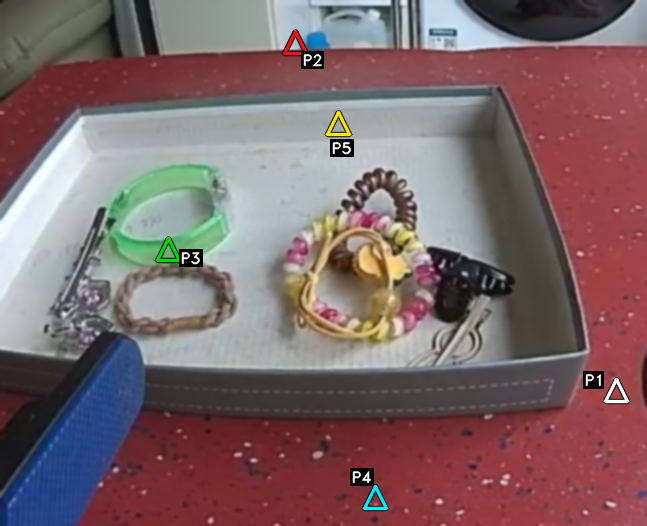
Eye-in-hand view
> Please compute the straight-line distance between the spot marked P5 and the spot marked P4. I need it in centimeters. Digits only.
23.9
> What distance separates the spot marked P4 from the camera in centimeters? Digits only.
20.3
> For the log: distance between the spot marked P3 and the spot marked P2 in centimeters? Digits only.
104.8
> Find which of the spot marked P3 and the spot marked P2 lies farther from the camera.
spot marked P2
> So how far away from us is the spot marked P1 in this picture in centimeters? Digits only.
21.9
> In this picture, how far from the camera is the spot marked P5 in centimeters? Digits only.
36.8
